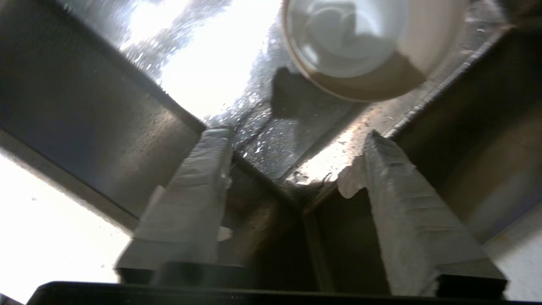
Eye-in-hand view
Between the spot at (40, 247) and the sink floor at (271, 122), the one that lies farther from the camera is the sink floor at (271, 122).
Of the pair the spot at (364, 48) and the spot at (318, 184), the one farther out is the spot at (318, 184).
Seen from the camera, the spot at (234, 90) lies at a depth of 0.357 metres.
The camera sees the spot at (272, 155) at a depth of 0.389 metres.
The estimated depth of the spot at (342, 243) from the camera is 0.331 metres.
